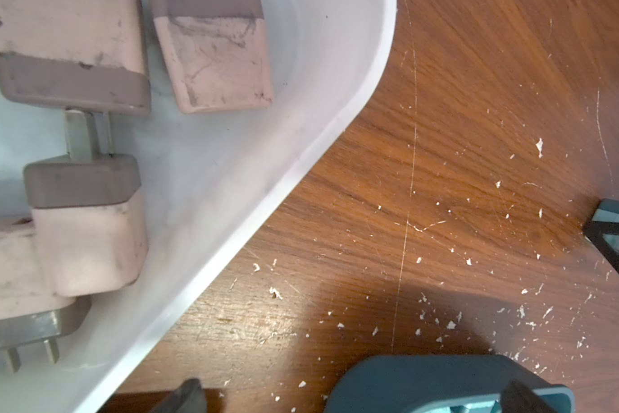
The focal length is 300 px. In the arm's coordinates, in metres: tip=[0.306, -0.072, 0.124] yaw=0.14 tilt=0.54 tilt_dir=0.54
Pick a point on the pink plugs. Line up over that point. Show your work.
Pink plugs: pixel (65, 29)
Spot straight below the gripper: (266, 254)
Offset right in the image ≈ -0.067 m
Offset up in the image ≈ 0.100 m
Image right, in the arm's axes = (cos(yaw), sin(yaw)) = (cos(0.14), sin(0.14)) = (0.990, 0.140)
Image up, in the arm's axes = (-sin(yaw), cos(yaw)) = (-0.140, 0.990)
Move = offset right × image right + offset up × image up = -0.067 × (0.990, 0.140) + 0.100 × (-0.140, 0.990) = (-0.080, 0.090) m
Goal = tip + move = (0.306, -0.072) + (-0.080, 0.090) = (0.226, 0.018) m
Distance to move = √((-0.080)² + 0.090²) = 0.120 m
Lined up before the move (within 0.02 m)? 0.120 ≥ 0.02, so no
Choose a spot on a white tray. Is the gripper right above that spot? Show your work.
White tray: pixel (352, 107)
Spot straight below the gripper: (266, 254)
Offset right in the image ≈ 0.021 m
Offset up in the image ≈ 0.077 m
Image right, in the arm's axes = (cos(yaw), sin(yaw)) = (cos(0.14), sin(0.14)) = (0.990, 0.140)
Image up, in the arm's axes = (-sin(yaw), cos(yaw)) = (-0.140, 0.990)
Move = offset right × image right + offset up × image up = 0.021 × (0.990, 0.140) + 0.077 × (-0.140, 0.990) = (0.010, 0.079) m
Goal = tip + move = (0.306, -0.072) + (0.010, 0.079) = (0.316, 0.007) m
Distance to move = √(0.010² + 0.079²) = 0.080 m
Lined up (within 0.02 m)? 0.080 ≥ 0.02, so no
